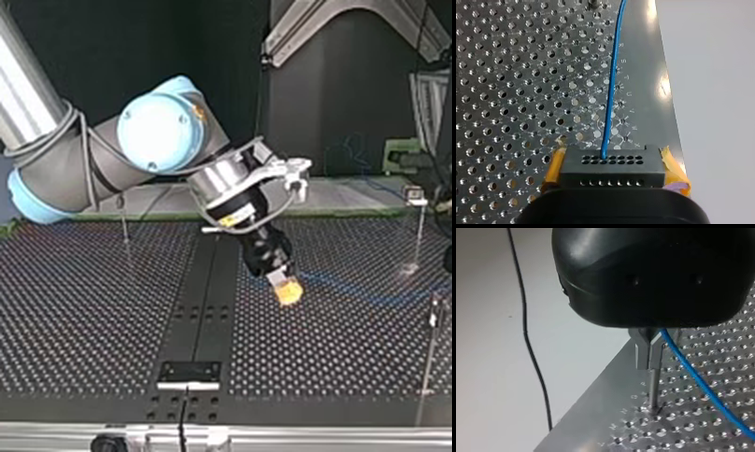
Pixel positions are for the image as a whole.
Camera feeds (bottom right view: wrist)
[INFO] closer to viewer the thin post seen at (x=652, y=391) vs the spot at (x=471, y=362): thin post seen at (x=652, y=391)
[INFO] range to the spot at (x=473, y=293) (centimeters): 156.9
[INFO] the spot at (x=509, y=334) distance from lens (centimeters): 134.6
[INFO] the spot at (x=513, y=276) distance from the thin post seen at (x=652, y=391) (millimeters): 1553
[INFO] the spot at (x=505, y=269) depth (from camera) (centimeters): 170.4
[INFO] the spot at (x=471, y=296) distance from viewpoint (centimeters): 155.4
